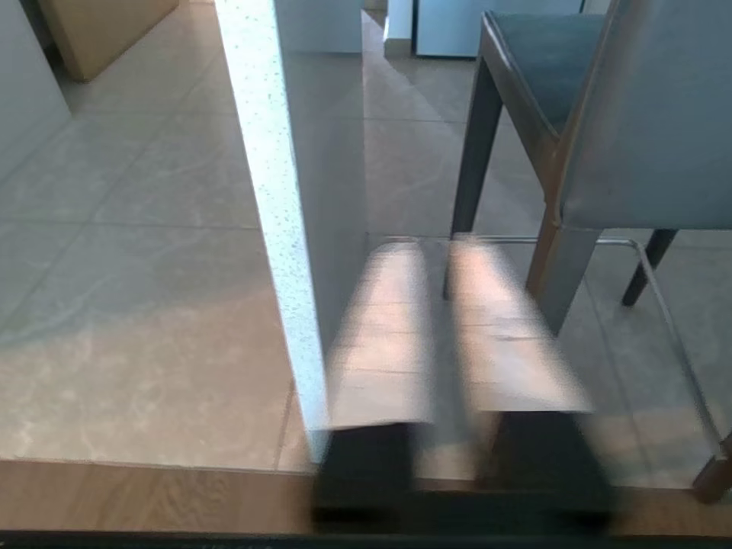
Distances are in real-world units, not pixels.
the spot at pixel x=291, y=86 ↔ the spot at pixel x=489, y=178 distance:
106.9 centimeters
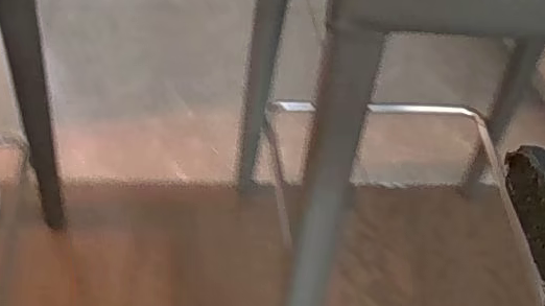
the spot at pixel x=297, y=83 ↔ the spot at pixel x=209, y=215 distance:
40.9 centimeters
